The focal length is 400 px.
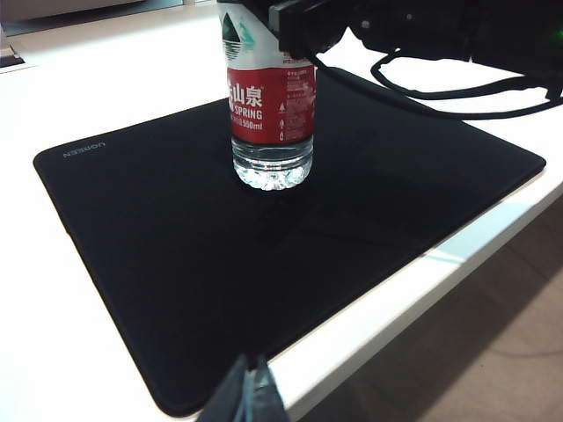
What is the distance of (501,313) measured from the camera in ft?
3.34

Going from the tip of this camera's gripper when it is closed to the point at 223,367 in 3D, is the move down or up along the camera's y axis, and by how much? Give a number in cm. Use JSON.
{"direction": "down", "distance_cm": 4.2}

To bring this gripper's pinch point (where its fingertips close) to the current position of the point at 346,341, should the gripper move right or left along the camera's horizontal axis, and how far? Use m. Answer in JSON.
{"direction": "right", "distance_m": 0.041}

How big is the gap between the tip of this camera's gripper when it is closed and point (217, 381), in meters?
0.12

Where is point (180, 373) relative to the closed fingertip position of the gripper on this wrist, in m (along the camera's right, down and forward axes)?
(-0.046, 0.044, 0.109)

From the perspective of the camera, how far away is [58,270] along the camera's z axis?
0.847ft

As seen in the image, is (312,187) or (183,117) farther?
(183,117)

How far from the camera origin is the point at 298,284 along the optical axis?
0.25m

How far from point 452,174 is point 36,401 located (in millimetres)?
321

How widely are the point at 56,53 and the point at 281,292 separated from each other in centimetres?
52.3

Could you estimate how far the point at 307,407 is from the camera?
209 millimetres

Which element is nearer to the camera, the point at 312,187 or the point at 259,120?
the point at 259,120

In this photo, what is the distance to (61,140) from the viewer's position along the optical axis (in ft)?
1.25

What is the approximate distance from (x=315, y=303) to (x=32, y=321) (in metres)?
0.16

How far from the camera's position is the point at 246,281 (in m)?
0.25

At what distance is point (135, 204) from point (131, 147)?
85 mm

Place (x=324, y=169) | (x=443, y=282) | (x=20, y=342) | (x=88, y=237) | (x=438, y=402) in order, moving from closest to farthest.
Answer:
(x=20, y=342), (x=443, y=282), (x=88, y=237), (x=324, y=169), (x=438, y=402)

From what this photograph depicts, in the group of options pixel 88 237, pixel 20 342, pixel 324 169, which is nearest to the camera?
pixel 20 342

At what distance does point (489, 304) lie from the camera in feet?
3.41

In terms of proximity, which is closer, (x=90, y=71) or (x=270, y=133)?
(x=270, y=133)

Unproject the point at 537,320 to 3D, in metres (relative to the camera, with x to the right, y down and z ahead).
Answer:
(0.621, 0.271, 1.001)

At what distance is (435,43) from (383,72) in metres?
0.33

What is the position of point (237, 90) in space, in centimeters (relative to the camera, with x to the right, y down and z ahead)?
(-3.4, -8.1, 26.5)

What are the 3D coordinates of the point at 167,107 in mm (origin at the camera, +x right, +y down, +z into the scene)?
(-132, -113, 434)

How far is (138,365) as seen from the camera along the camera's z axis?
0.684 feet

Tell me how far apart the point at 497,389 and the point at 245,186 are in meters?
0.83

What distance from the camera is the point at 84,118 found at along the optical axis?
413 millimetres
